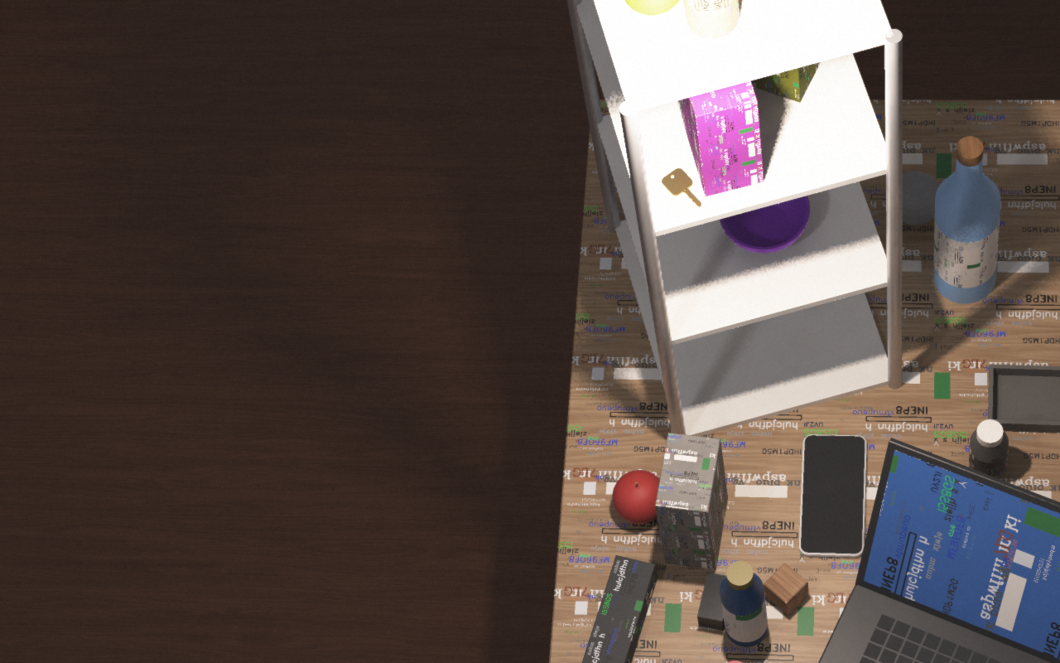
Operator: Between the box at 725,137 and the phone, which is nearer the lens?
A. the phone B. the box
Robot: B.
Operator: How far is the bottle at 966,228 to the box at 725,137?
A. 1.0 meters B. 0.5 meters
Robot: B.
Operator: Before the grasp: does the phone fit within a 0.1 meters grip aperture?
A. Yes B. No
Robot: A.
